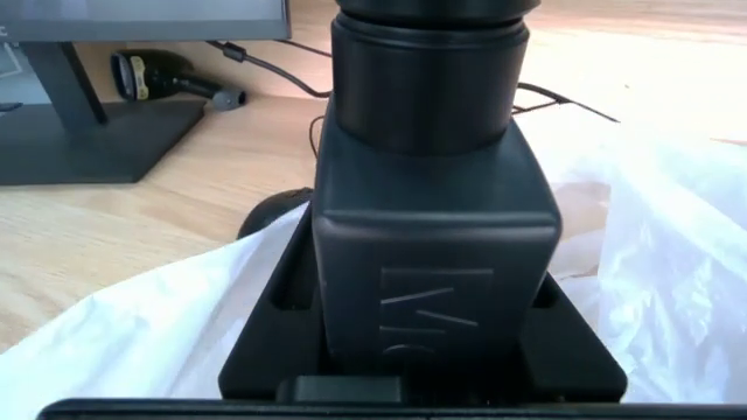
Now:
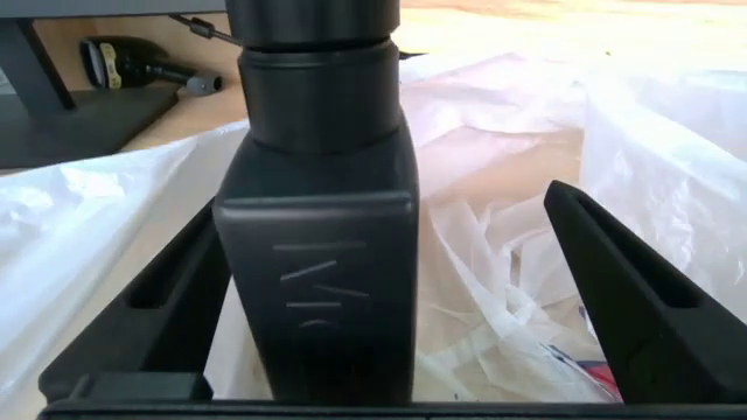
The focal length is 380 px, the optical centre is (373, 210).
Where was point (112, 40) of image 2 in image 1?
[142, 53]
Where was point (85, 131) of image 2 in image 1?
[119, 147]
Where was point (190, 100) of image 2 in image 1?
[215, 115]
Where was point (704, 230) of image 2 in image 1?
[723, 308]
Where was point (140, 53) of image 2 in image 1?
[168, 66]
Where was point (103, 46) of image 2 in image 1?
[133, 59]
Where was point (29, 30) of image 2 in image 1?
[70, 50]
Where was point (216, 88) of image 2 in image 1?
[240, 102]
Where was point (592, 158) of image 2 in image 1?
[618, 225]
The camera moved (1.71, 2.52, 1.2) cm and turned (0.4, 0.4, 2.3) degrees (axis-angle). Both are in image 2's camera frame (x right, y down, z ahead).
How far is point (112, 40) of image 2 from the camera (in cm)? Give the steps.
Same point in image 1: (142, 53)
Lens distortion: small
Without the rotation = (142, 53) rotated by (-0.4, -0.4, -2.3) degrees = (133, 65)
Disparity in y = 65 - 40 = 25 px
Pixels from centre = 65 - 210 = -145 px
Depth = (focal length * move down - pixels from centre * move ahead) / disparity = (380 * 2.52 - (-145) * 1.2) / 25 = (957.6 - (-174)) / 25 = 1131.6 / 25 = 45.3 cm
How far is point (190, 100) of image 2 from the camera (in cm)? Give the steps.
Same point in image 1: (215, 115)
Lens distortion: small
Without the rotation = (215, 115) rotated by (-0.4, -0.4, -2.3) degrees = (209, 124)
Disparity in y = 124 - 100 = 24 px
Pixels from centre = 124 - 210 = -86 px
Depth = (focal length * move down - pixels from centre * move ahead) / disparity = (380 * 2.52 - (-86) * 1.2) / 24 = (957.6 - (-103.2)) / 24 = 1060.8 / 24 = 44.2 cm
